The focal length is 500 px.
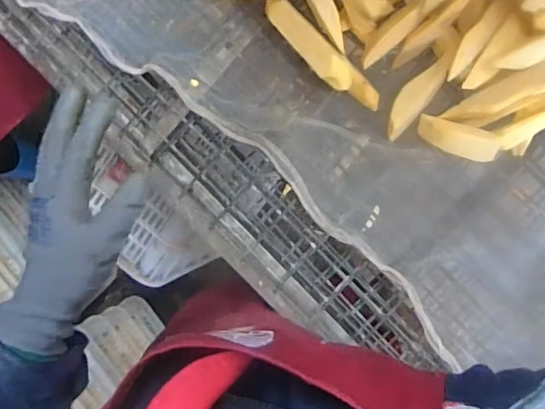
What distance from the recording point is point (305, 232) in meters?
0.651

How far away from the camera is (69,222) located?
40.5 centimetres

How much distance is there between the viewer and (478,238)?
606 mm

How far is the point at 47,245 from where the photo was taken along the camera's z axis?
0.406 meters

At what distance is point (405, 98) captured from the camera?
0.538 meters

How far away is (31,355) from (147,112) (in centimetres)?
36.0

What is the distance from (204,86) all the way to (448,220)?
1.153 ft

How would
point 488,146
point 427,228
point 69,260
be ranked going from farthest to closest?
point 427,228 → point 488,146 → point 69,260

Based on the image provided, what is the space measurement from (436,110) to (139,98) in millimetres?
383

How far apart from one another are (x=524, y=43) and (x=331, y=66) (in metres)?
0.201

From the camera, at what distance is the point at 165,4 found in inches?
25.18

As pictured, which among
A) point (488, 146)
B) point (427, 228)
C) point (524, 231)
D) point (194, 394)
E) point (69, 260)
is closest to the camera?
point (194, 394)

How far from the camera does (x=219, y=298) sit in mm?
889

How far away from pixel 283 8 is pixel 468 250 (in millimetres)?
368

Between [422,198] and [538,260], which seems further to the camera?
[422,198]

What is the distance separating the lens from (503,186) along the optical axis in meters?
0.585

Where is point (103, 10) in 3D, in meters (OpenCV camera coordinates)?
(-0.213, -0.249, 0.656)

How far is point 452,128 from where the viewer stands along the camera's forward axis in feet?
1.713

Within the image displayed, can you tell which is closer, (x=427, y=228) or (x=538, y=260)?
(x=538, y=260)

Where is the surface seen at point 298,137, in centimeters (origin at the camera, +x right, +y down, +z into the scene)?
(3.1, -7.8, 58.0)

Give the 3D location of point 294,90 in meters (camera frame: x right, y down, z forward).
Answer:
(0.028, -0.139, 0.607)

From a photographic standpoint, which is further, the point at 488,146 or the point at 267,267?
the point at 267,267

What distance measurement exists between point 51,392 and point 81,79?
426 mm
